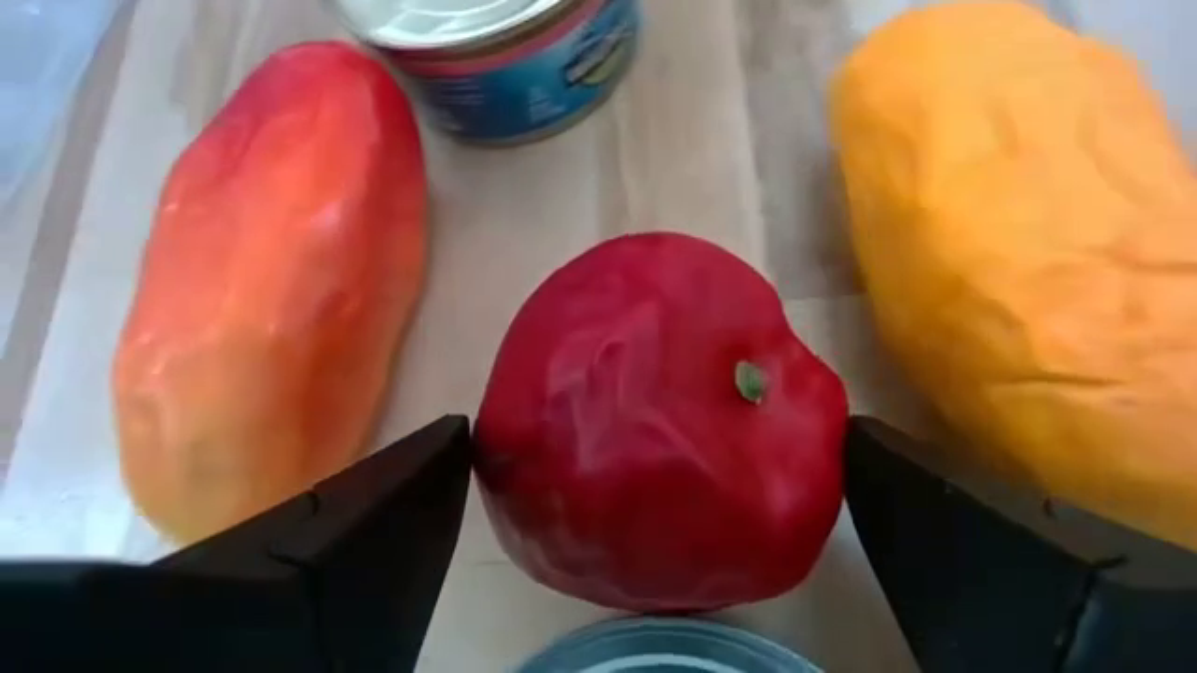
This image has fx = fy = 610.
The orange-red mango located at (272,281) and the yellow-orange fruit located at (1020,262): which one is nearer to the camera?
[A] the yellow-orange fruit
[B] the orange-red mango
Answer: [A] the yellow-orange fruit
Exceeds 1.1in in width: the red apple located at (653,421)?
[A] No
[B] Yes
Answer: [B] Yes
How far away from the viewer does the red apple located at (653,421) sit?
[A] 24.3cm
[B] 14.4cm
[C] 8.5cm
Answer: [C] 8.5cm
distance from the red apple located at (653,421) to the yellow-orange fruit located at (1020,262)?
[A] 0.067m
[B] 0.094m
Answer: [A] 0.067m
